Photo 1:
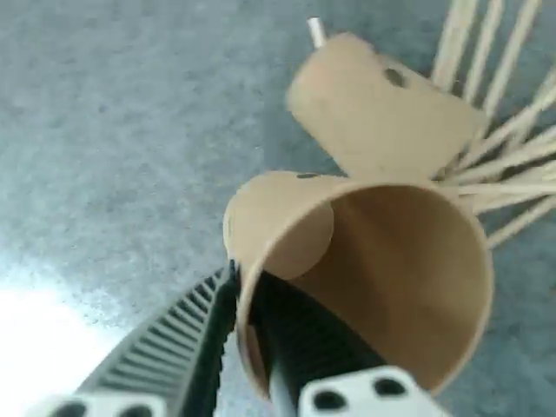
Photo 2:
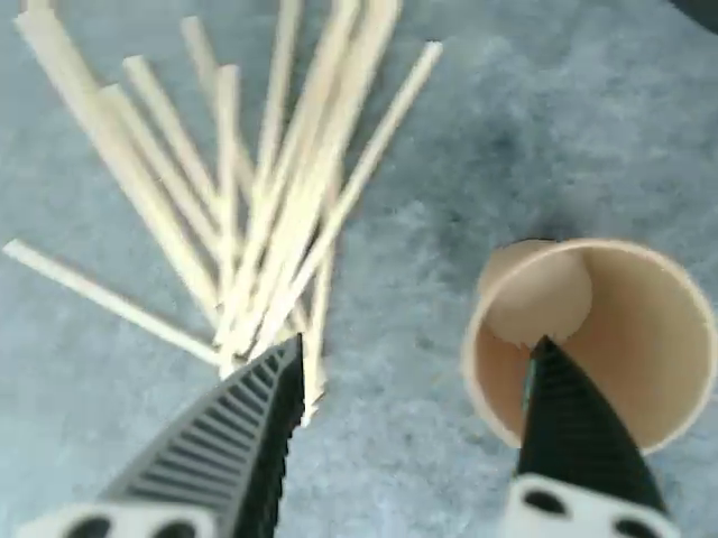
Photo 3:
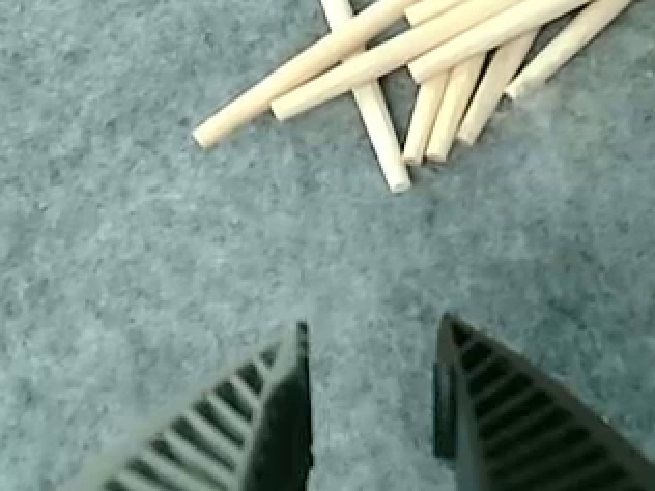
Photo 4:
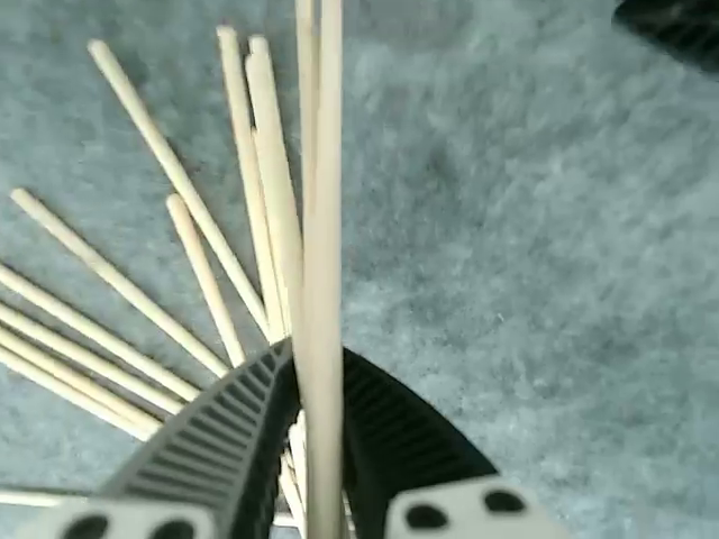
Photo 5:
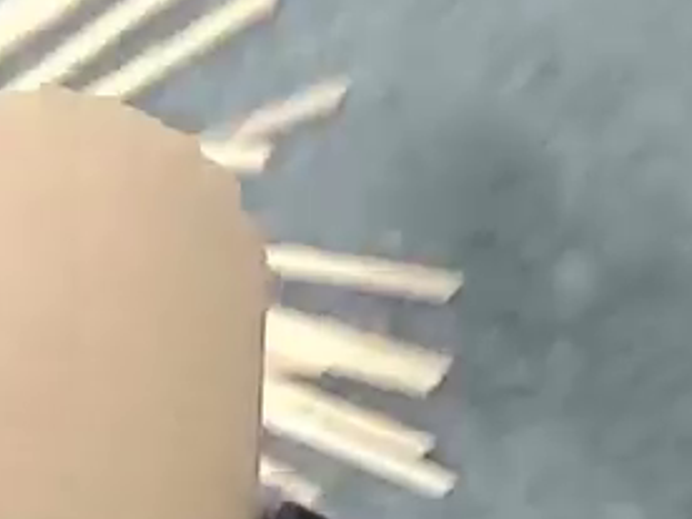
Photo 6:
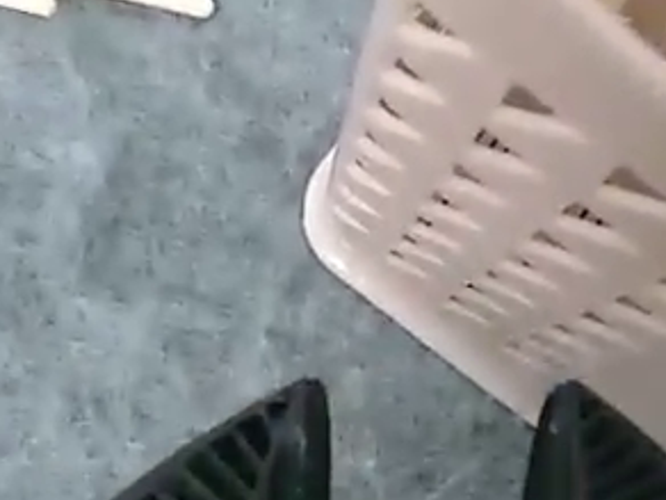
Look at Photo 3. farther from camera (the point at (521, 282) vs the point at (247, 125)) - The point at (247, 125).
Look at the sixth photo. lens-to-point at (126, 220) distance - 243 mm.
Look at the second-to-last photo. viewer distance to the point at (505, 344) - 337 mm.
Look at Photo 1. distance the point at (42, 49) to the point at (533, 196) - 308 mm.
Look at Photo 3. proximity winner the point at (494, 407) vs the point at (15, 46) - The point at (494, 407).
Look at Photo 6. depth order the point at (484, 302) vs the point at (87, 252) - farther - The point at (87, 252).
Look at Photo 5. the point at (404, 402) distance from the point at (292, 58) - 110 mm.
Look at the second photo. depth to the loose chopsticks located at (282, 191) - 234 mm.
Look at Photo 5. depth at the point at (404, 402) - 330 mm.
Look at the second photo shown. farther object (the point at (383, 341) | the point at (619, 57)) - The point at (383, 341).
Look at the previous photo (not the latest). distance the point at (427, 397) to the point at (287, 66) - 109 mm.
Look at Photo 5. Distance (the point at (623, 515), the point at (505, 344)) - 60 mm.
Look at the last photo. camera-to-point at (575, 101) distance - 106 mm.
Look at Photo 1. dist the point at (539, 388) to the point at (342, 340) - 208 mm.
